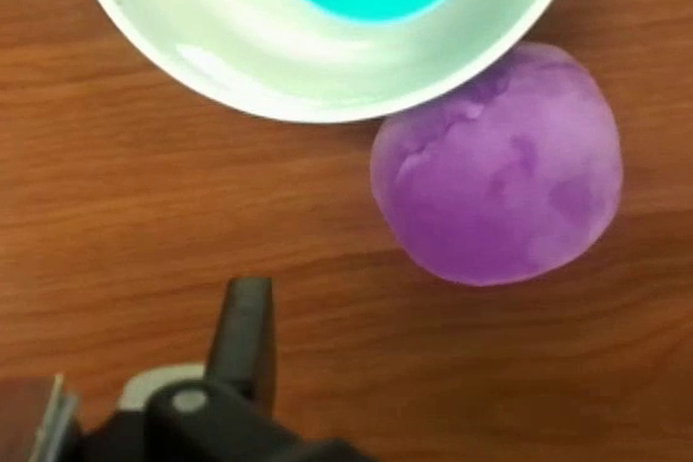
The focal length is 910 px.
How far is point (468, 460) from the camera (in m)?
0.310
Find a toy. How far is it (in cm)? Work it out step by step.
Position in the image: (498, 184)
Edge pixels: (394, 236), (613, 116)
Size in pixels = √((613 - 394)² + (236 - 116)²) = 250 px
Physical size ≈ 6.3 cm
Depth = focal length × physical size / size in pixels = 910 × 6.3 / 250 = 22.9 cm
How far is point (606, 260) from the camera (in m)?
0.282
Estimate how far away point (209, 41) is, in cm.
24.5
